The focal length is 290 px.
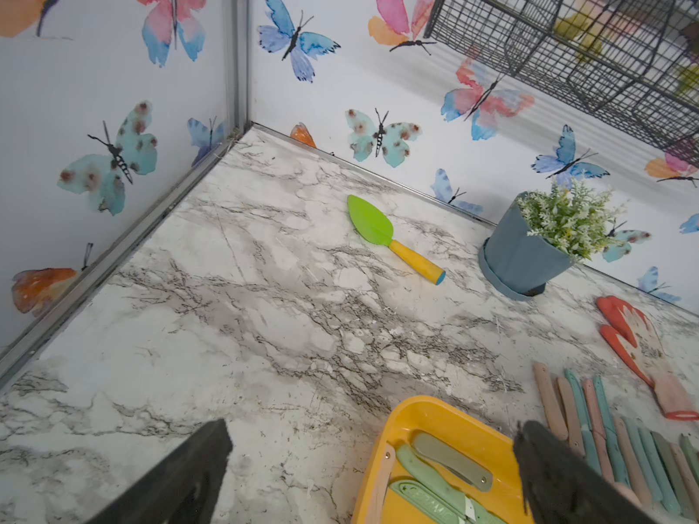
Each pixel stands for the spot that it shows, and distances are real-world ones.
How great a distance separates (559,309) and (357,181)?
0.436 metres

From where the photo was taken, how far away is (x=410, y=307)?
1.403ft

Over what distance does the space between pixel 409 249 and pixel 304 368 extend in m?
0.237

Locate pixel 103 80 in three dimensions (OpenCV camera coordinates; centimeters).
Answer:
(-26.3, -18.2, 33.5)

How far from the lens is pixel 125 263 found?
35.8 cm

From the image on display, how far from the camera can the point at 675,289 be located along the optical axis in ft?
2.112

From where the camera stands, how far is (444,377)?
1.241 feet

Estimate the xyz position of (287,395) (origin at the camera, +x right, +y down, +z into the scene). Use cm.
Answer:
(-6.5, 13.5, 31.8)

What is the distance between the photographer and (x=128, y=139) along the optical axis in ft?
1.287

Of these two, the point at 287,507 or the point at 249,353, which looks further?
the point at 249,353

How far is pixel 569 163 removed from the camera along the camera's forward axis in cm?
53.4

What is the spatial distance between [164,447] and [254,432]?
0.244ft

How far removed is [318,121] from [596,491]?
61.9cm

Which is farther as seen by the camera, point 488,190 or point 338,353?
point 488,190

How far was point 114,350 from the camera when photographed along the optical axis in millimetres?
304

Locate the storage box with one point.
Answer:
(401, 422)

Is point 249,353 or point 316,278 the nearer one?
point 249,353

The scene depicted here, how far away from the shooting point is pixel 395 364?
14.56 inches
